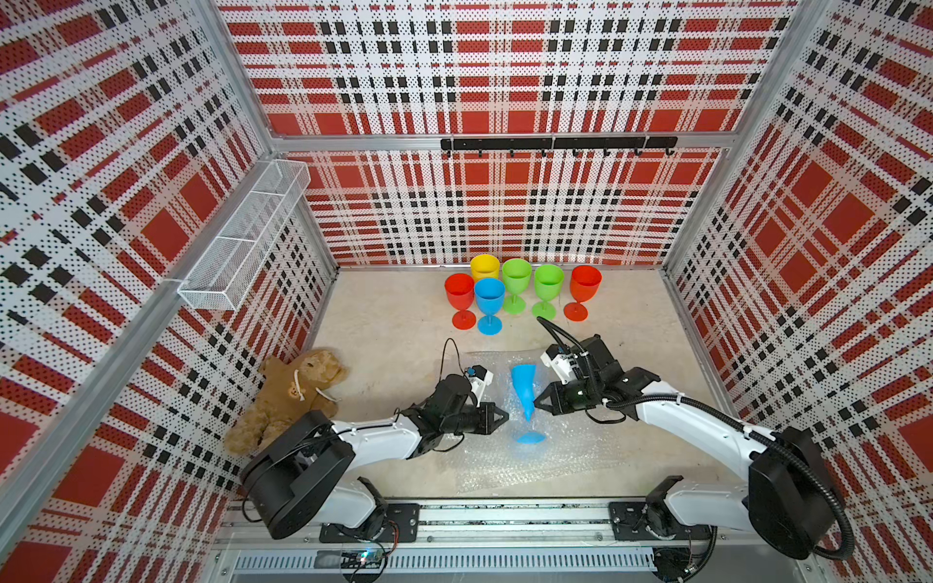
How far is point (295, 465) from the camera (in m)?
0.47
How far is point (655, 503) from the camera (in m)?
0.67
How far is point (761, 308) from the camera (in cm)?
86.9
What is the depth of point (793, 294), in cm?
77.7
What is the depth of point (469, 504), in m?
0.78
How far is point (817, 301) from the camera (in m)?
0.72
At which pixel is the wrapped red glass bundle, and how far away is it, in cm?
(459, 288), 96.3 cm
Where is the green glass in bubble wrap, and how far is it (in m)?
(517, 270), 1.025 m
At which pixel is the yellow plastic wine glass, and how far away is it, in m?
(489, 265), 1.060 m
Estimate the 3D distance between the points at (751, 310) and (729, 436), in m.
0.57
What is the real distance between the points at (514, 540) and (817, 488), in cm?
54.3
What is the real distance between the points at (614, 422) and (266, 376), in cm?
81.7
